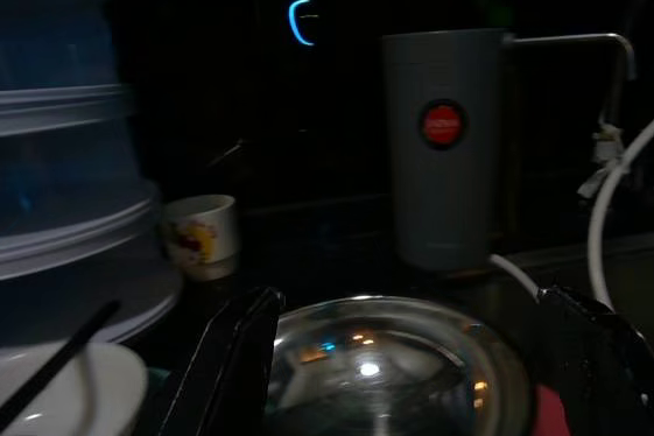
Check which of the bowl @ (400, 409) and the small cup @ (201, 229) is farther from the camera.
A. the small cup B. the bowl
A.

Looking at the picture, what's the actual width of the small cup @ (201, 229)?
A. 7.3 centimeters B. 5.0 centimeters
A.

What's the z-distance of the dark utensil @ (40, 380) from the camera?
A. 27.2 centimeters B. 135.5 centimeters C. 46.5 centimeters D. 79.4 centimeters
A.

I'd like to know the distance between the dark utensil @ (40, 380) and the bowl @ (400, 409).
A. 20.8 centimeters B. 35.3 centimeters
A.

